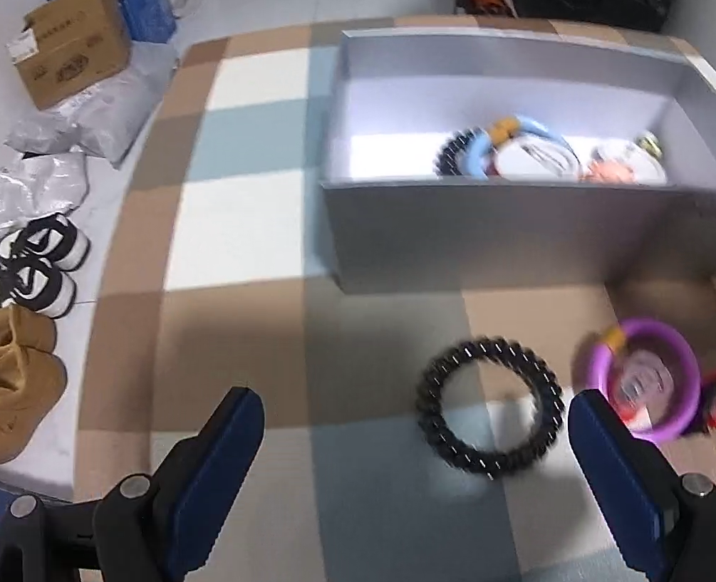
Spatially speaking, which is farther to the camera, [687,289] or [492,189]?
[687,289]

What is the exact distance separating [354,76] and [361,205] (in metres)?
0.096

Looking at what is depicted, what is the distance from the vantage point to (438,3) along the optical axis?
3.697ft

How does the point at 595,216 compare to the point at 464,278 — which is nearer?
the point at 595,216

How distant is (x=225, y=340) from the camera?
0.171 metres

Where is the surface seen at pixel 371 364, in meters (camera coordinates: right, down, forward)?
(0.005, 0.027, 0.162)

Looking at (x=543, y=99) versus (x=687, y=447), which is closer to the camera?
(x=687, y=447)

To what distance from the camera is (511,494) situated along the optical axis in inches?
5.22

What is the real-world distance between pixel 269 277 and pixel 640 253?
15.3 cm

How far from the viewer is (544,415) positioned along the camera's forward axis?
0.142 metres

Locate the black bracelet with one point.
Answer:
[489, 408]

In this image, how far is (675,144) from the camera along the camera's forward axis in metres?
0.183

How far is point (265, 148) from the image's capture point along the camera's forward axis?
22.4 centimetres

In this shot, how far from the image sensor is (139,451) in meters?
0.149

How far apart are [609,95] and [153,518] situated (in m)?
0.246

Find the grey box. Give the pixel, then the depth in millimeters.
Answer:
(543, 238), 143 millimeters

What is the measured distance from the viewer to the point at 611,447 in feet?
0.253

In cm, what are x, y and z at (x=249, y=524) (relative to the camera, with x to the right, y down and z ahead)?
(-4.0, 8.1, 13.5)

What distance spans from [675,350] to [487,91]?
14.8 cm
